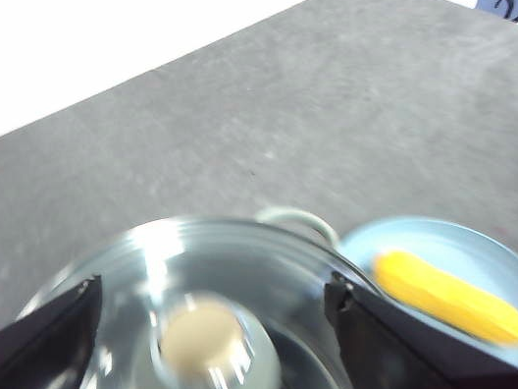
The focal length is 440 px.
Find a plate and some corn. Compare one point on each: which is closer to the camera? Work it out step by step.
Plate: at (459, 250), depth ≈ 44.7 cm
Corn: at (407, 278), depth ≈ 39.7 cm
Depths: 39.7 < 44.7
Answer: corn
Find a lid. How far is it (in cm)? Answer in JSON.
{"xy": [257, 275], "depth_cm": 31.3}
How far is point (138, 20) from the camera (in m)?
0.667
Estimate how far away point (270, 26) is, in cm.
81.0
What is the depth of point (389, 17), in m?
0.805
